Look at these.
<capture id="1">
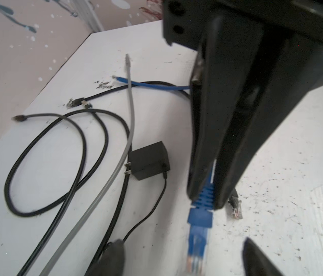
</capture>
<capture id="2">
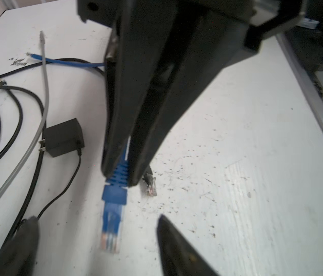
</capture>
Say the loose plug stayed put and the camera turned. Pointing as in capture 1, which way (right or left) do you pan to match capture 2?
Right.
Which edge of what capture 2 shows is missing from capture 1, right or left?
Right.
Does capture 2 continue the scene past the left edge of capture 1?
No.
